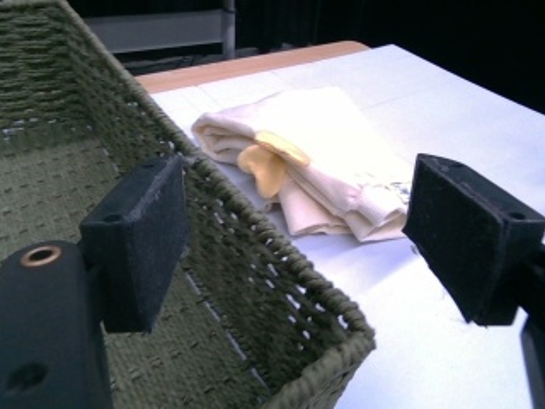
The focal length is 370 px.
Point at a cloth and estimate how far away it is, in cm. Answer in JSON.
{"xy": [358, 190], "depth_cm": 26.9}
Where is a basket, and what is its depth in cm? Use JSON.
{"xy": [41, 121], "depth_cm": 36.2}
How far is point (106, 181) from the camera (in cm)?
31.6
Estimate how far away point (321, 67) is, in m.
0.579
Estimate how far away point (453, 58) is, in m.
1.013
